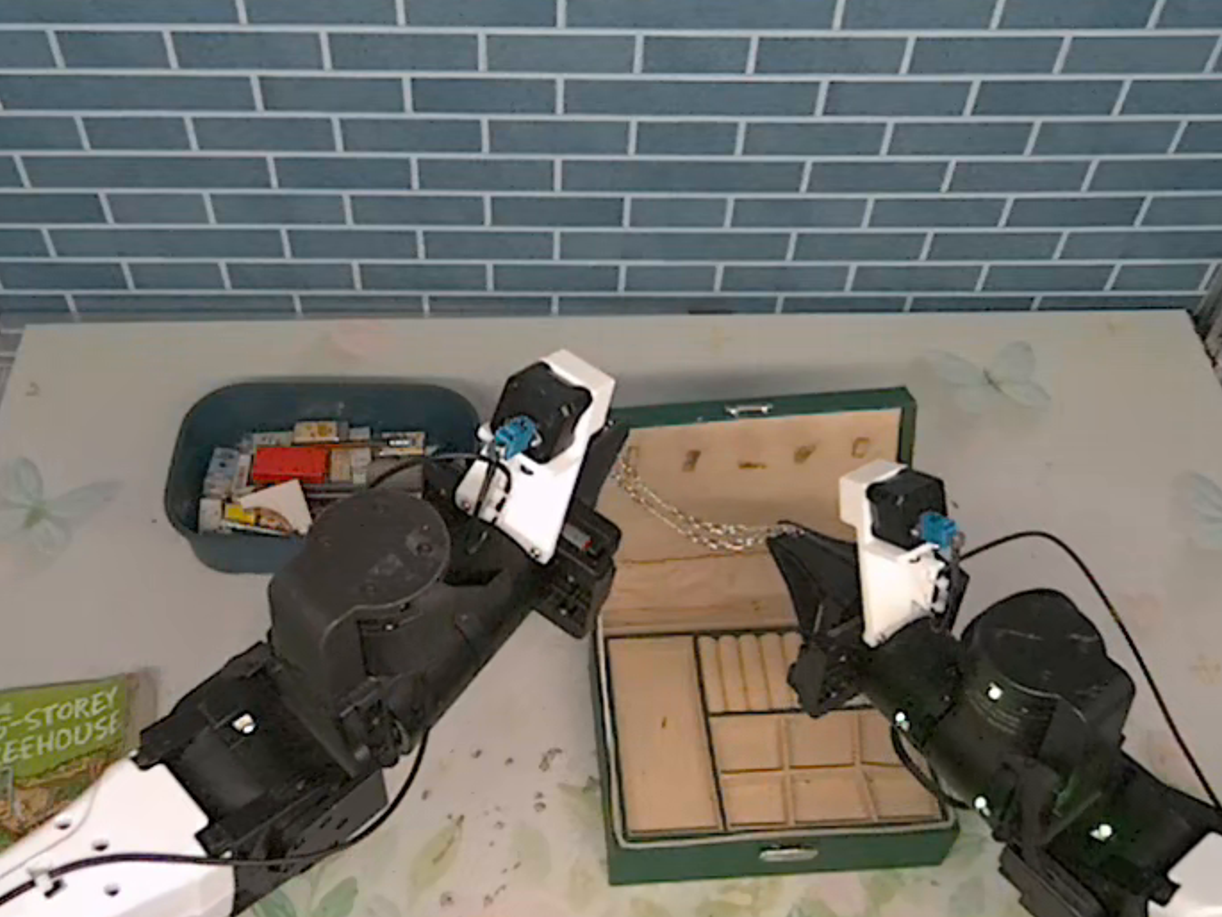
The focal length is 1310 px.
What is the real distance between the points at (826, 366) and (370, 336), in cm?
42.7
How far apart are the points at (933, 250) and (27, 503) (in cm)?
83.0
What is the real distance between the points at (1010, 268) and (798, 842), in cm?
62.8
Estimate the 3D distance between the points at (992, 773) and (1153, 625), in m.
0.480
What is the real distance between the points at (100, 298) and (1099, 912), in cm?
100.8
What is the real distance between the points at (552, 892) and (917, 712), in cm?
33.7
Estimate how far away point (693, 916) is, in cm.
88.4
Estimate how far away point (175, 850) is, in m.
0.494
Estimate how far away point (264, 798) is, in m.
0.516
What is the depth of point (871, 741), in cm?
90.8
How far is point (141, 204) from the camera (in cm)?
116.7
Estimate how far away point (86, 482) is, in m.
1.104
